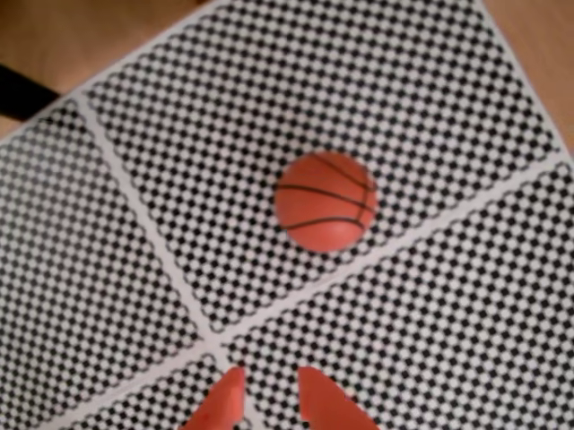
the basketball seen at [324, 201] width, estimated - 6 cm
farthest of the basketball seen at [324, 201] and the checkered mat seen at [430, 305] - the checkered mat
